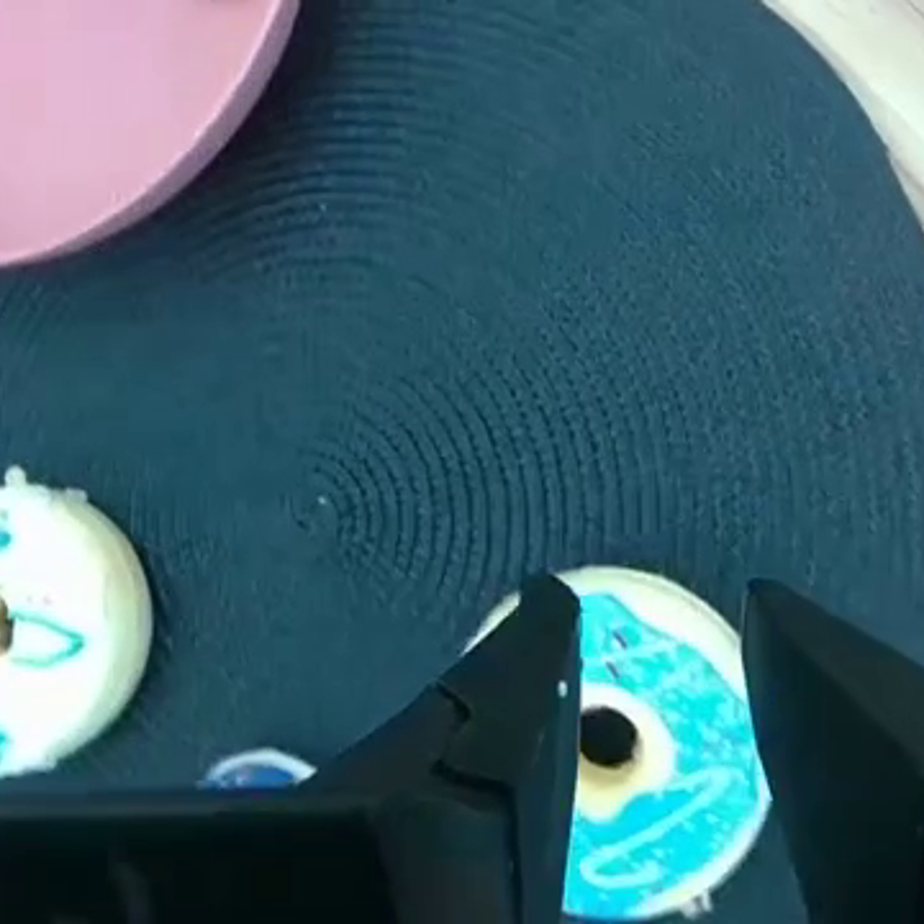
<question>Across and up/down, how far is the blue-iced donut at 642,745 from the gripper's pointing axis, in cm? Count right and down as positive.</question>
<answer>0.4, 7.5</answer>
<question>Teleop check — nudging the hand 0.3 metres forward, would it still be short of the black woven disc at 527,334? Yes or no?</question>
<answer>No</answer>
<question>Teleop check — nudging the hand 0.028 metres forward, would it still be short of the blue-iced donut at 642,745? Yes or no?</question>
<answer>Yes</answer>
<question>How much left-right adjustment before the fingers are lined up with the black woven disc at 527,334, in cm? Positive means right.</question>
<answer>-2.6</answer>
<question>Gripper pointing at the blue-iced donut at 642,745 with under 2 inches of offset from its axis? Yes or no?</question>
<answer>No</answer>
